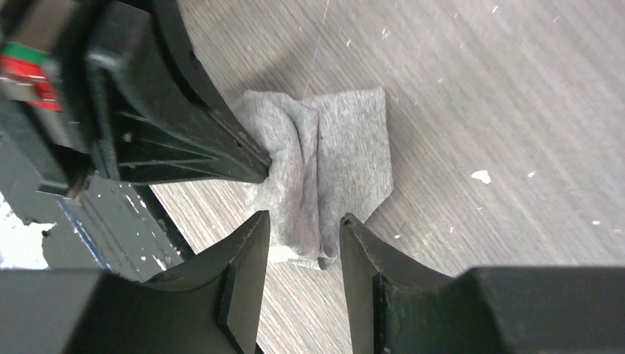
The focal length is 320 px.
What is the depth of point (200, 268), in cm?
8.1
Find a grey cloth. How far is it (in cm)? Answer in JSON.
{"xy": [322, 134], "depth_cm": 19.6}
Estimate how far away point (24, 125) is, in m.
0.10
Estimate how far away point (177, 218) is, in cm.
23.4
